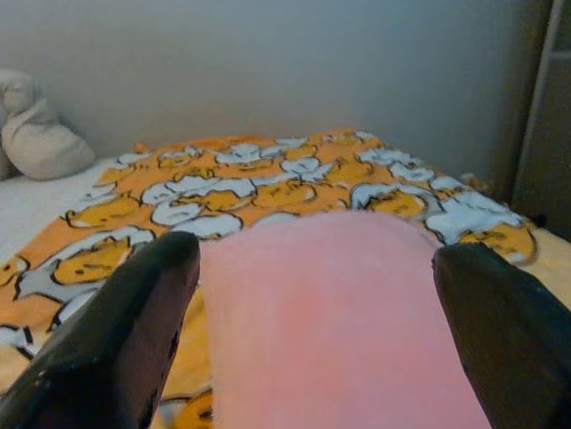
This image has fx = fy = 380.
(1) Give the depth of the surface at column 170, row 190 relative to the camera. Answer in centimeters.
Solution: That's 84.5 cm.
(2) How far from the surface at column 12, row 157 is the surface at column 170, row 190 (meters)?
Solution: About 0.518 m.
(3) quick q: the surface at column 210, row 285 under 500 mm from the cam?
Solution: yes
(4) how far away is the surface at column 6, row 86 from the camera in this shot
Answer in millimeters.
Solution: Estimated at 971 mm.
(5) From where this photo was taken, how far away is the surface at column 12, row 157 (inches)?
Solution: It's 39.8 in away.
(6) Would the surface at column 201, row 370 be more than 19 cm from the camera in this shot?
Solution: yes
